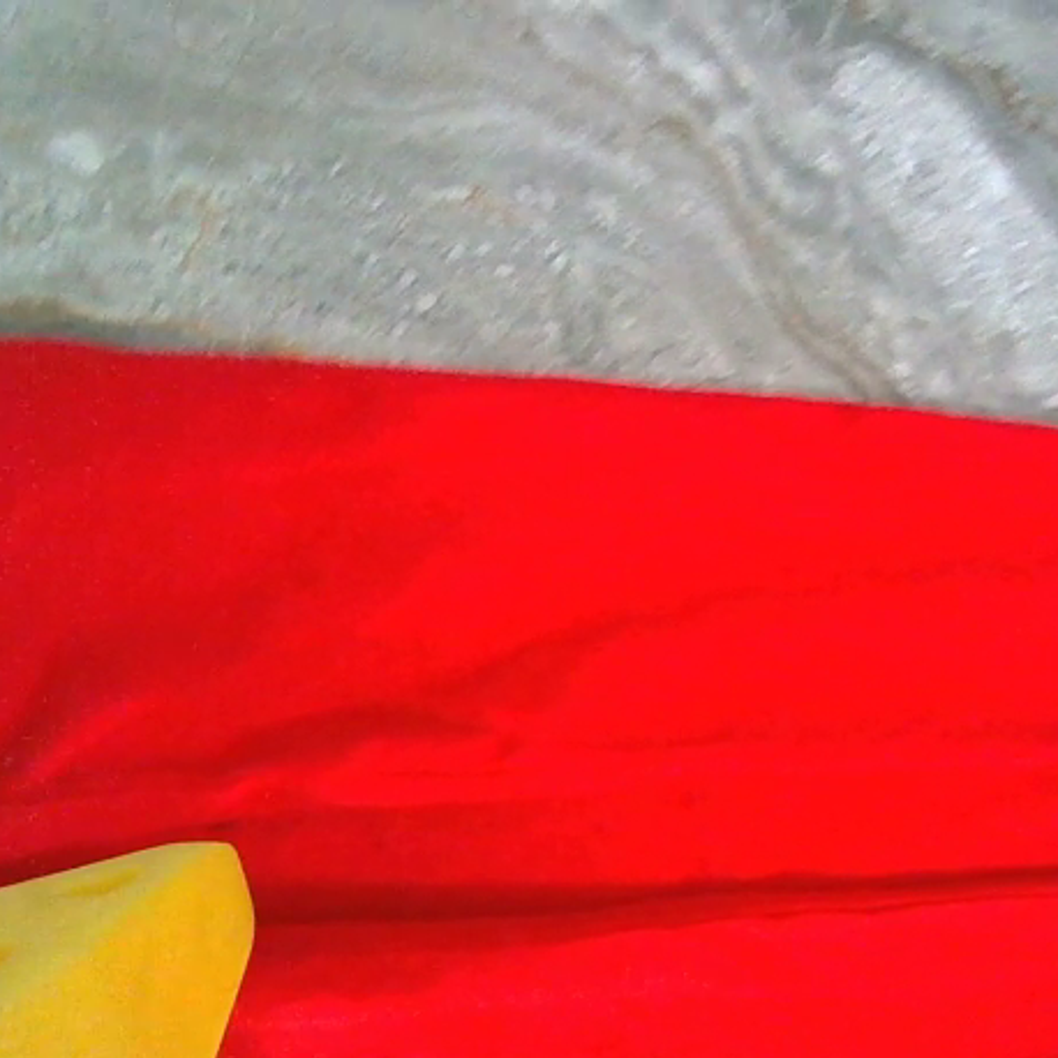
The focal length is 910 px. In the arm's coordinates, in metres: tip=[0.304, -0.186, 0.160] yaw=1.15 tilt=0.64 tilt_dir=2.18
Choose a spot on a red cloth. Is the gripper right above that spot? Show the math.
Red cloth: pixel (661, 749)
Where the gripper would land: (468, 745)
Gap right in the image: about 0.051 m
Gap up in the image: about -0.004 m
Image right, in the arm's axes = (cos(yaw), sin(yaw)) = (cos(1.15), sin(1.15)) = (0.408, 0.913)
Image up, in the arm's axes = (-sin(yaw), cos(yaw)) = (-0.913, 0.408)
Move = gap right * image right + gap up * image up = 0.051 * (0.408, 0.913) + (-0.004) * (-0.913, 0.408) = (0.024, 0.045) m
Goal = tip + move = (0.304, -0.186) + (0.024, 0.045) = (0.328, -0.141) m
Distance to move = sqrt(0.024^2 + 0.045^2) = 0.051 m
Lined up (within 0.02 m)? 0.051 >= 0.02, so no
